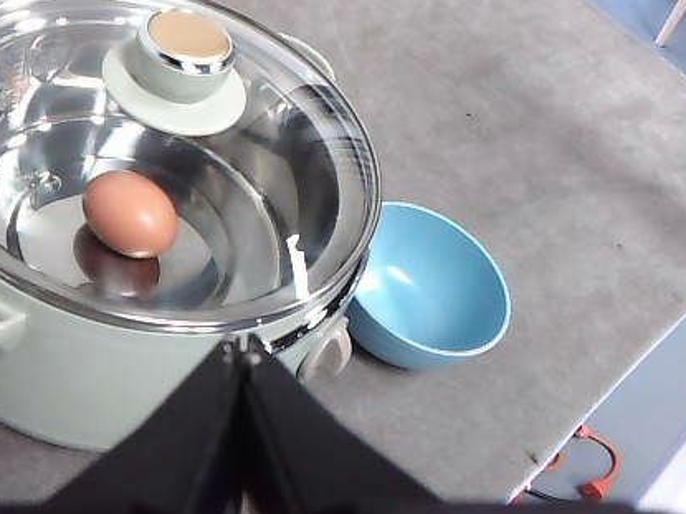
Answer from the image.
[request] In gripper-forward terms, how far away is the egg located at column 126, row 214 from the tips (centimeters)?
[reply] 27.2 centimeters
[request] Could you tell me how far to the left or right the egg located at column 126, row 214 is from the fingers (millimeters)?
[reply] 63 millimeters left
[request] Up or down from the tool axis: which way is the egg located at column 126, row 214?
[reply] down
